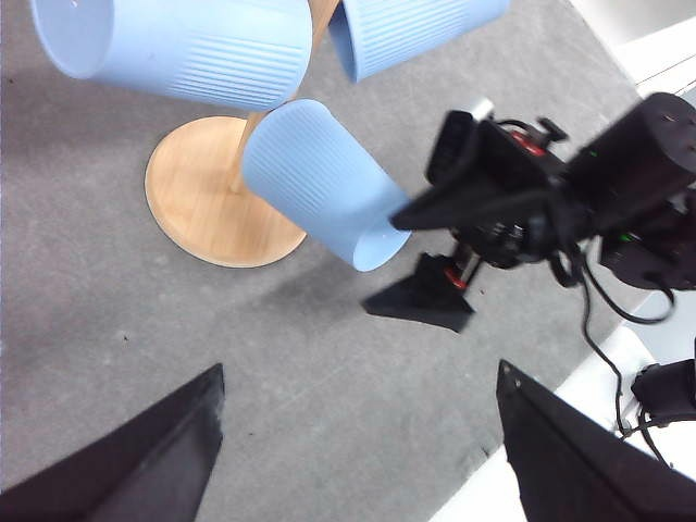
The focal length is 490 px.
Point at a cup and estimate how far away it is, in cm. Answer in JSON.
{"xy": [306, 163], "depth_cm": 29.9}
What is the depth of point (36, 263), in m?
0.38
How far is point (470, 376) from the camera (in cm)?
49.1
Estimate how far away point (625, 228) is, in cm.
31.0
